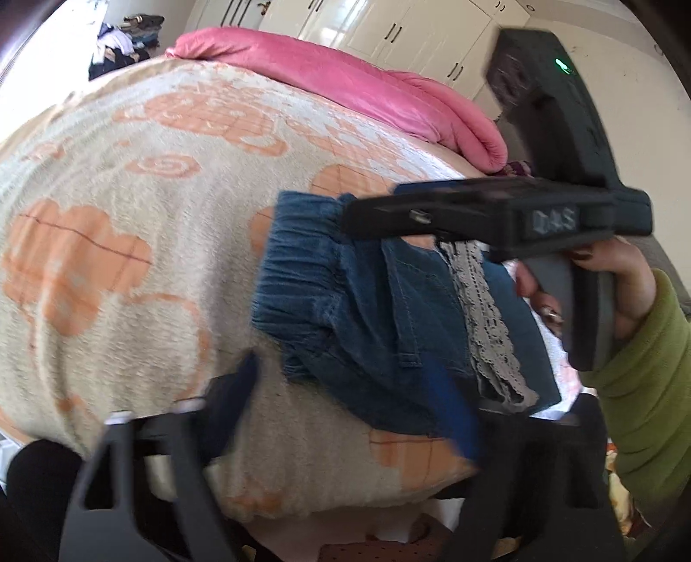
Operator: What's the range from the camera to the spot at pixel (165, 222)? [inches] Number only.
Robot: 5.7
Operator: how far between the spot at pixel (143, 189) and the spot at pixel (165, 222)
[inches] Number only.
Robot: 1.9
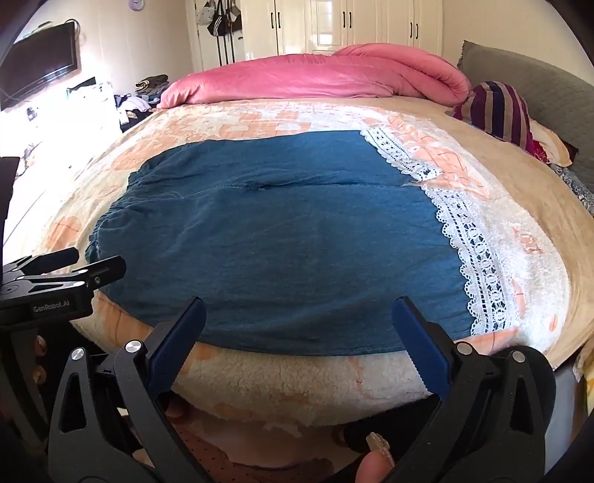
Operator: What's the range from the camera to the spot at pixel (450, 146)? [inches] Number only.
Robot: 15.8
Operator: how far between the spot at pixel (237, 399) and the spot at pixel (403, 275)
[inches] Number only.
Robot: 7.1
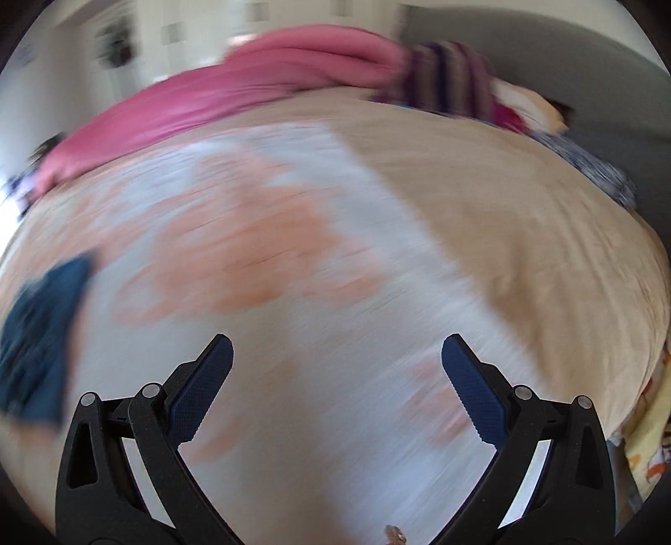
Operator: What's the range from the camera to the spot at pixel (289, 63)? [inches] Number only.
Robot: 28.4
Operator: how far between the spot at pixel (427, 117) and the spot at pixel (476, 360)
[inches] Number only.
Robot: 26.2
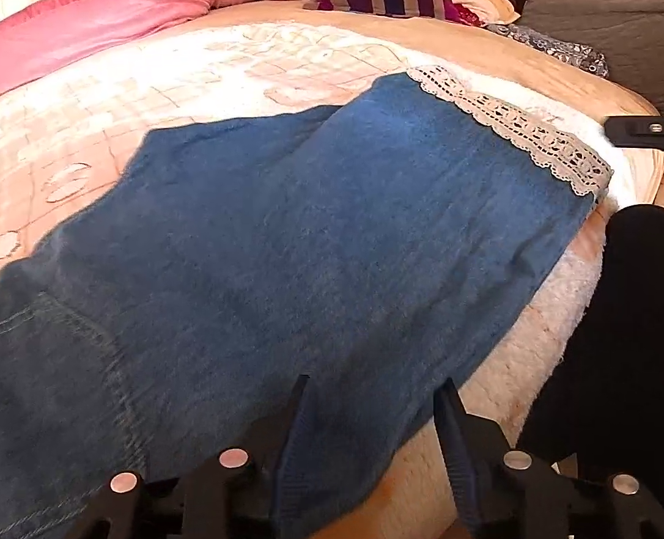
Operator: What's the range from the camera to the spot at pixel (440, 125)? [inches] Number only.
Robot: 10.3
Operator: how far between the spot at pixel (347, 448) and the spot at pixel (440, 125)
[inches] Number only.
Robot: 9.3
